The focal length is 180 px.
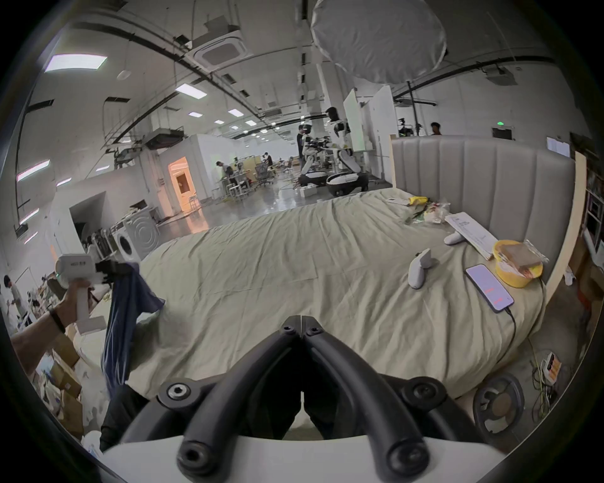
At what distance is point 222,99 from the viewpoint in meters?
5.14

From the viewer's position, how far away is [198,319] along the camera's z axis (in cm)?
41.5

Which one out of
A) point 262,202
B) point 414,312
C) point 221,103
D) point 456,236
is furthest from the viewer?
point 221,103

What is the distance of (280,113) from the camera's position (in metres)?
6.38

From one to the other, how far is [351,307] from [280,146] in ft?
24.42

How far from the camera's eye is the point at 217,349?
0.33 metres

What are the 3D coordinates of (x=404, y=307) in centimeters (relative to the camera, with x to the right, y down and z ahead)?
(22.4, 14.3, 33.4)

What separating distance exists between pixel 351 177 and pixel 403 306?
2.79m

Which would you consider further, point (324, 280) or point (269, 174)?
point (269, 174)

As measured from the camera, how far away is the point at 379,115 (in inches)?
98.68

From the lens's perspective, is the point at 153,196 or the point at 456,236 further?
the point at 153,196

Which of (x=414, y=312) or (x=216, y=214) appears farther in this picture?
(x=216, y=214)

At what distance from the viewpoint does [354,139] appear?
3.50m

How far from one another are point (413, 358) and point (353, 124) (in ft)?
14.69

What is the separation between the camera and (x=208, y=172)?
6.09 metres

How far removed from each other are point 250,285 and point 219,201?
20.742 ft

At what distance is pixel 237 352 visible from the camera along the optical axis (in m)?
0.32

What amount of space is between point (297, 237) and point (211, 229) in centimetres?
79.1

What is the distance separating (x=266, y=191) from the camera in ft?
18.07

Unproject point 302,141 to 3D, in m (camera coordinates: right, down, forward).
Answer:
(-0.003, -2.426, 3.904)

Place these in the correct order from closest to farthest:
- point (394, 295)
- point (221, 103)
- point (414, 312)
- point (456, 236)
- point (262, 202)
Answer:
point (414, 312) < point (394, 295) < point (456, 236) < point (262, 202) < point (221, 103)

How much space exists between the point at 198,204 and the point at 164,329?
737.9 cm

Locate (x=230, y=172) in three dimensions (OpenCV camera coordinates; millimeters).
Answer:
(-2562, -2467, 5773)
